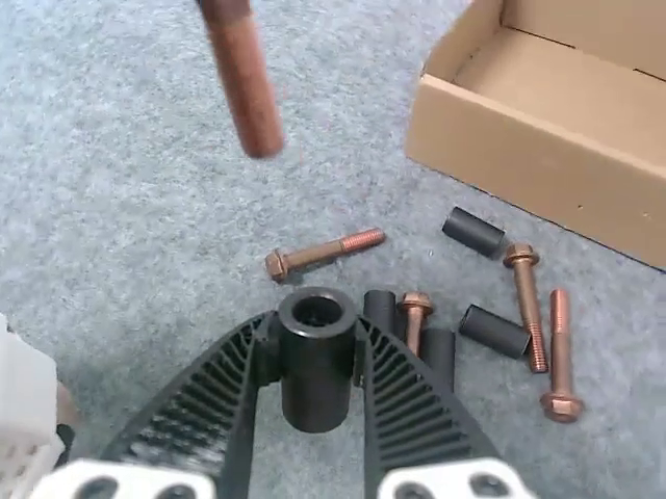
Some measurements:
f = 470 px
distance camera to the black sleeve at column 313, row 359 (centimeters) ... 11.8
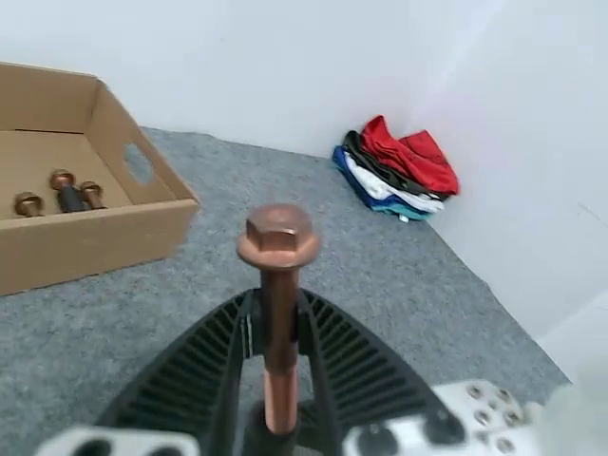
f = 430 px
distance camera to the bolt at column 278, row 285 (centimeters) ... 11.4
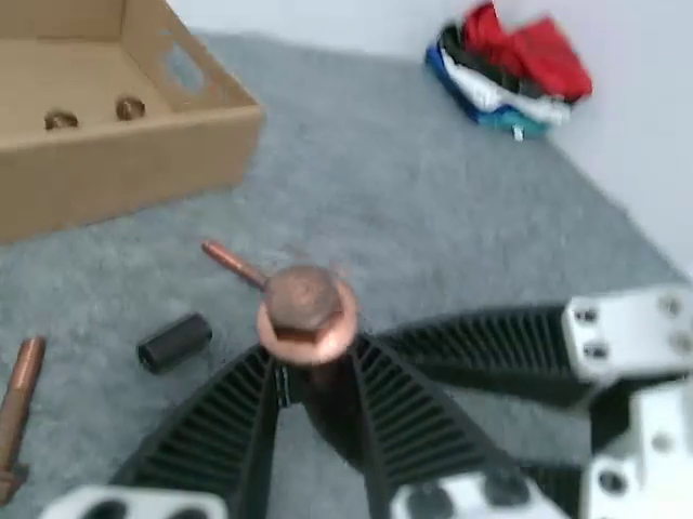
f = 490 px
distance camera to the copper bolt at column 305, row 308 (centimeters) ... 10.0
